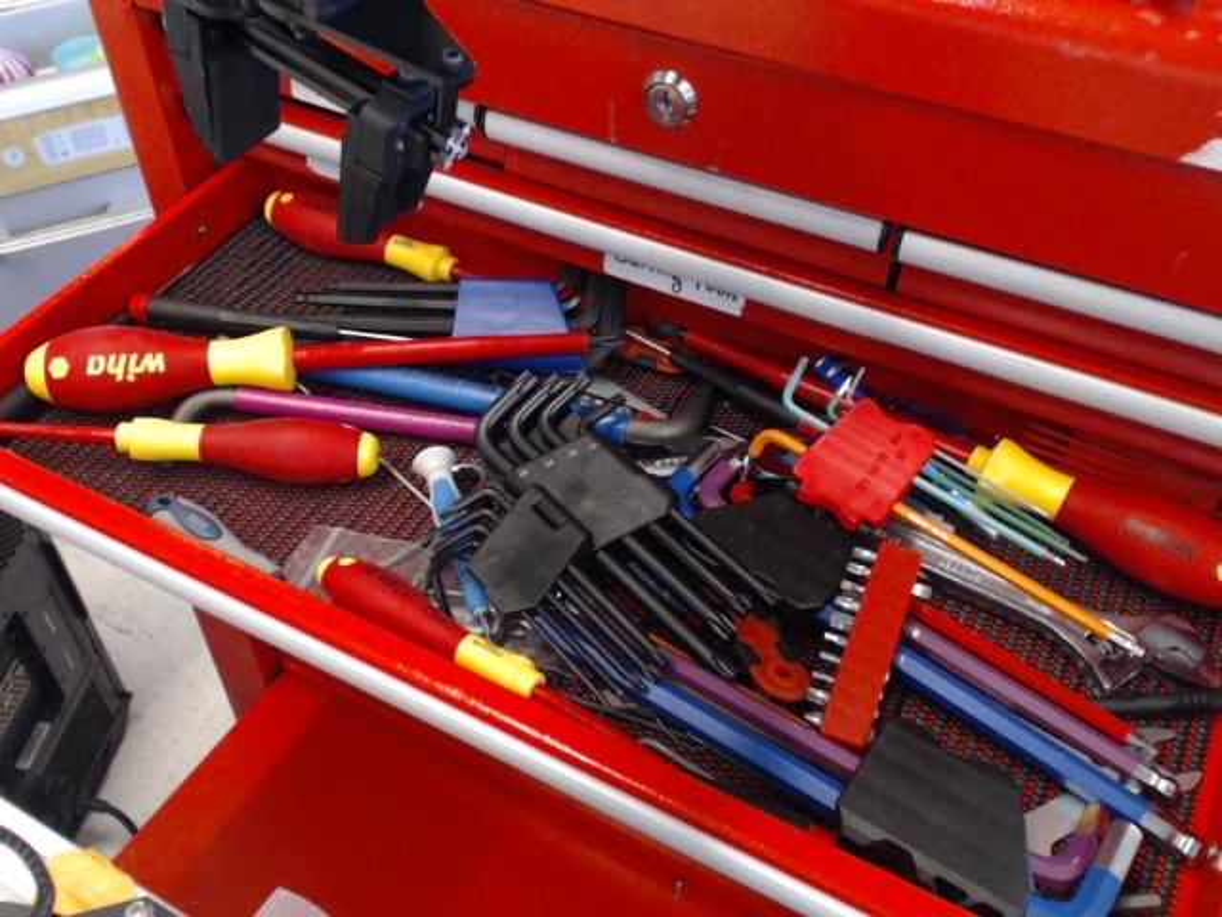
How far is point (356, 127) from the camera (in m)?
0.291
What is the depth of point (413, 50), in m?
0.280
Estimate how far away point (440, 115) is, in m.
0.289
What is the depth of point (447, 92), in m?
0.283
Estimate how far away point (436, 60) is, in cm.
27.9
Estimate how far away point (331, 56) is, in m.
0.301
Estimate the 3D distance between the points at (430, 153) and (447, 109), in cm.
1.4
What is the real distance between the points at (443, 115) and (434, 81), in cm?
1.2
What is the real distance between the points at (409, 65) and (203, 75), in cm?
7.1
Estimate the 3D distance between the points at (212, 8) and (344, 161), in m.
0.053
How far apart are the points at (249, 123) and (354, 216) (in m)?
0.054
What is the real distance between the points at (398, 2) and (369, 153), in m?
0.038
